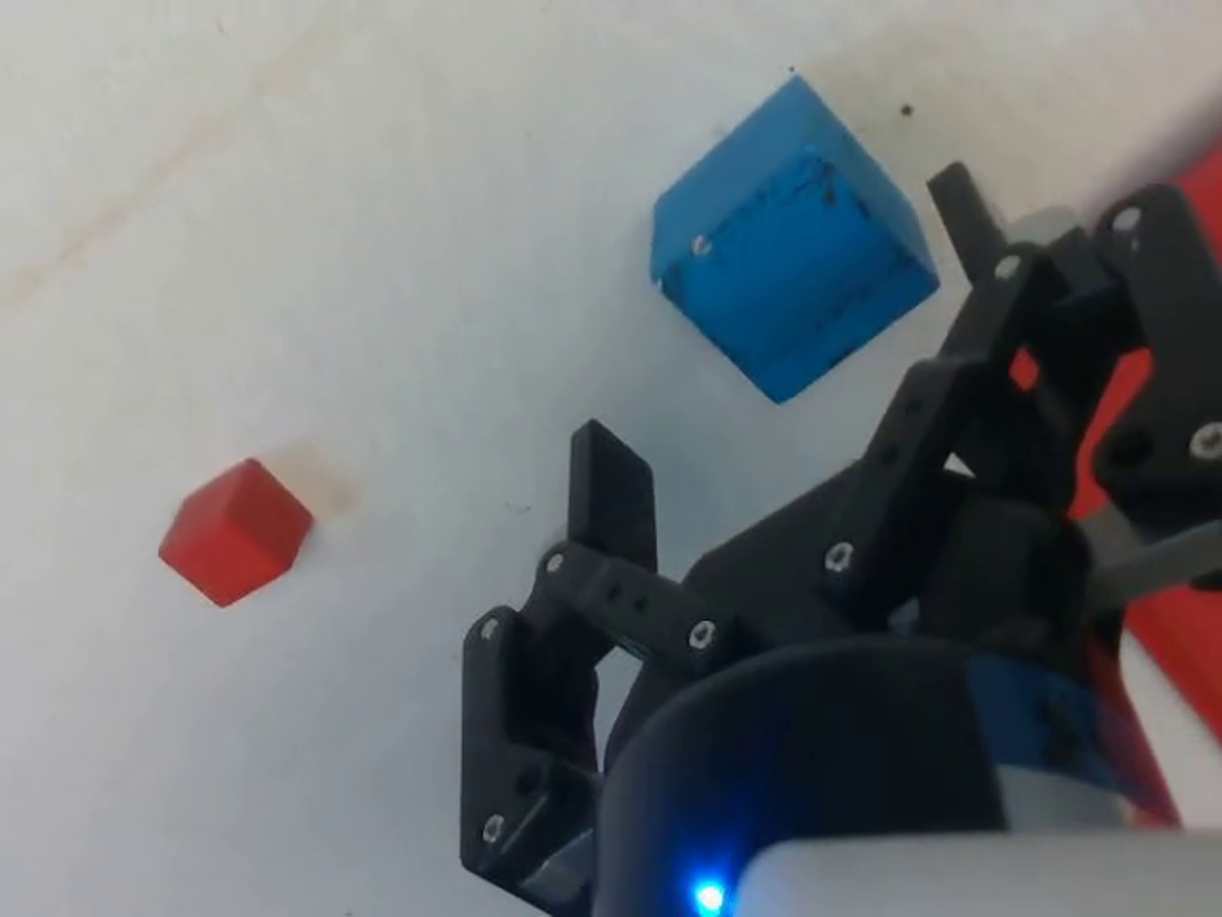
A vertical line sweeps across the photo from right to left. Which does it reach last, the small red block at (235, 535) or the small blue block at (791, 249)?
the small red block
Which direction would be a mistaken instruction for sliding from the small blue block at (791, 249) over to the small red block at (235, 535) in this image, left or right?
right
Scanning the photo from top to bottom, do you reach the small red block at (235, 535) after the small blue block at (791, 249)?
yes
